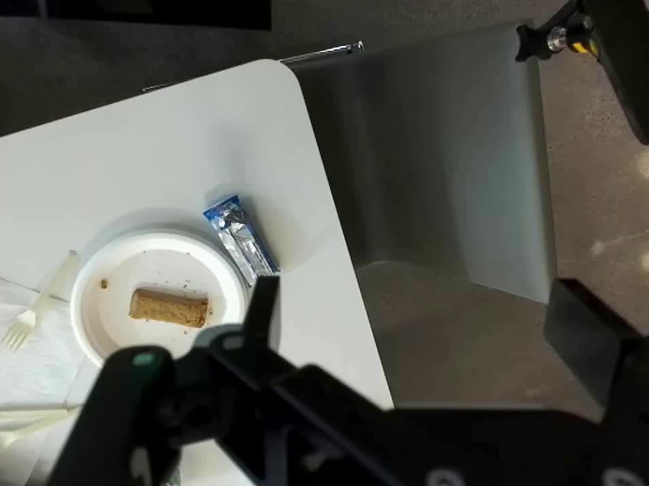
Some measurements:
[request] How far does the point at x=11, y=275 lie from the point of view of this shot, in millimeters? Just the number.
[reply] 620
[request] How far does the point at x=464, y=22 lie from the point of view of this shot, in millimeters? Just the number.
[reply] 1472
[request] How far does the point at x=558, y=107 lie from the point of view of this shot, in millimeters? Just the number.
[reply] 1579
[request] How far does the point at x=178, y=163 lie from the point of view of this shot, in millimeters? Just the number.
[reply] 628
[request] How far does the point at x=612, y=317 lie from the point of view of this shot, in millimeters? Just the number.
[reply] 130
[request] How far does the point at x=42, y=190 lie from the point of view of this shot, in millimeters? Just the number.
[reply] 602
